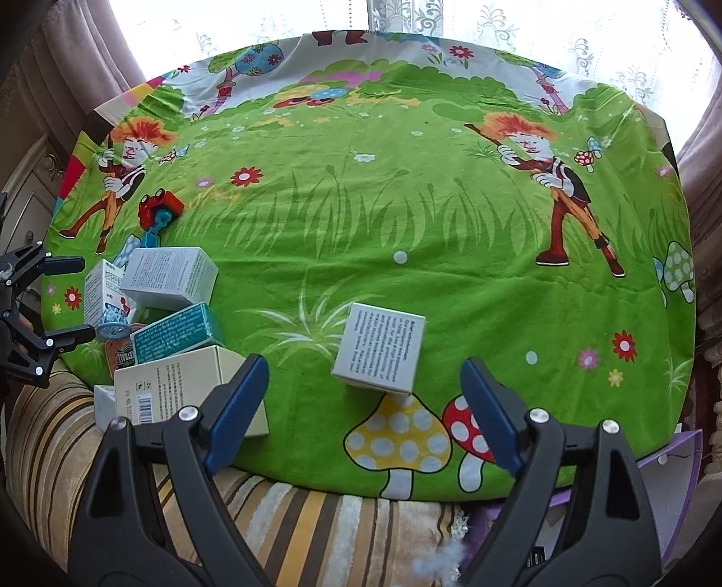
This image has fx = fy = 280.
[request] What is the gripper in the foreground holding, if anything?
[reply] The gripper is not holding anything; its jaws are open.
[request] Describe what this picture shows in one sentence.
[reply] An open black gripper with blue pads reaches over a green cartoon-print cloth with several small boxes on it, beside striped fabric and in front of a bright curtained window.
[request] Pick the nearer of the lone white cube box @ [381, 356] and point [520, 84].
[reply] The lone white cube box @ [381, 356]
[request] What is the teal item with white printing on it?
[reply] It is a small printed box.
